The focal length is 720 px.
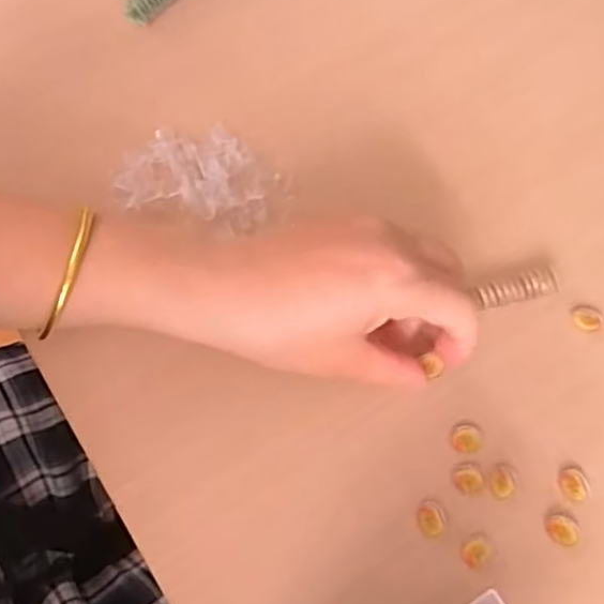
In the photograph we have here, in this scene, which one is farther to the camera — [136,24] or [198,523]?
[136,24]

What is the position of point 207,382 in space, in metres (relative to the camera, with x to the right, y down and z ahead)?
(-0.049, 0.040, 0.367)

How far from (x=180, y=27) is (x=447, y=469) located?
29.3 cm

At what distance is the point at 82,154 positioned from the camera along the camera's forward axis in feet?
1.278

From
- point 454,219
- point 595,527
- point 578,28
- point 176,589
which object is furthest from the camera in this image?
point 578,28

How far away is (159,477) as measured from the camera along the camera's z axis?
345 mm

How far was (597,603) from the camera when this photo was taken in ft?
1.152

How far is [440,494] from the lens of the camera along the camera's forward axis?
14.06 inches

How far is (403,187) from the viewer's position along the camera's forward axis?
16.21 inches

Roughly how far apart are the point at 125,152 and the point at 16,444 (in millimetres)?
233

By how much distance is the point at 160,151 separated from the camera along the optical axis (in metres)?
0.392

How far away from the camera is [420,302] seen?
31.3 cm

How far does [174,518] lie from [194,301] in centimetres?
10.4

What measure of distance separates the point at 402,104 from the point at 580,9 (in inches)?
5.71

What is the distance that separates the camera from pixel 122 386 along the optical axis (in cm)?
35.9

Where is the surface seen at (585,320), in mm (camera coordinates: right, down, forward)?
(143, 8, 397)

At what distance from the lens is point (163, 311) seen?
0.310 meters

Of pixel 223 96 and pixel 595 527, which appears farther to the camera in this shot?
pixel 223 96

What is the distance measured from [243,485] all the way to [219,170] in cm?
16.6

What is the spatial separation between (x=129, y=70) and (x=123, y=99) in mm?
22

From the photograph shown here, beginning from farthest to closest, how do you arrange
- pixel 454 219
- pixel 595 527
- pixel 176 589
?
pixel 454 219 → pixel 595 527 → pixel 176 589

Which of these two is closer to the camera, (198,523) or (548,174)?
(198,523)

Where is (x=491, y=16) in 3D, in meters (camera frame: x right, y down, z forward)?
(0.119, -0.182, 0.463)
